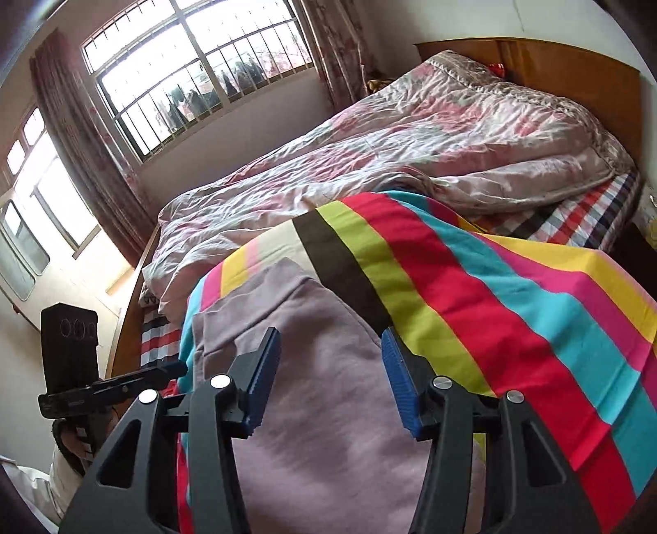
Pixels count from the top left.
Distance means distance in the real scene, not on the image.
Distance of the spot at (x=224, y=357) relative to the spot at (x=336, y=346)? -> About 5in
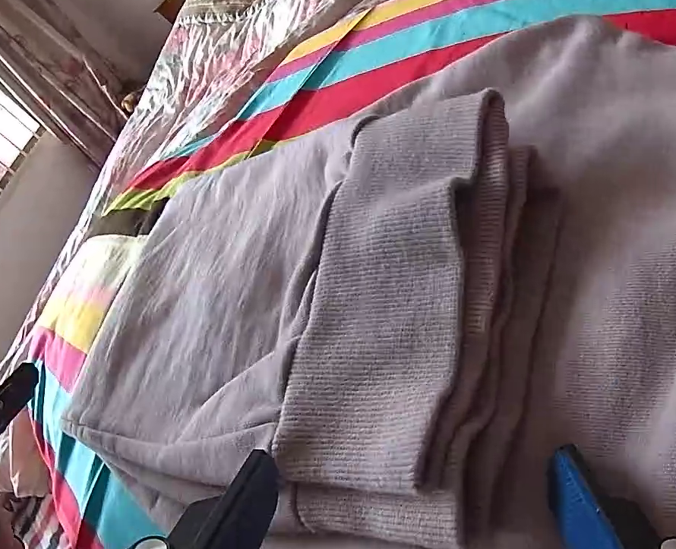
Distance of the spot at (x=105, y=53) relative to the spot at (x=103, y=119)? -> About 26in
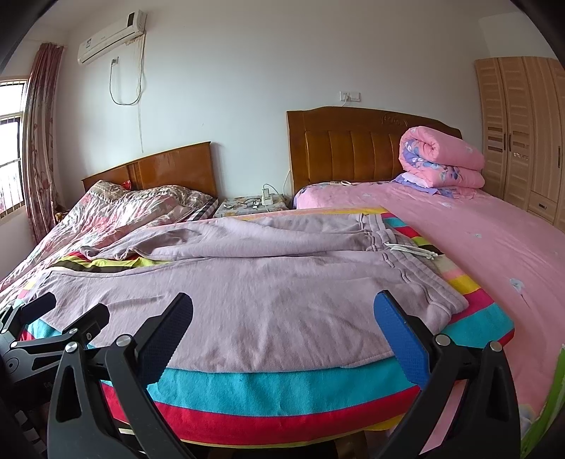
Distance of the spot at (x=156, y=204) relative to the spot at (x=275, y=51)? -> About 59in
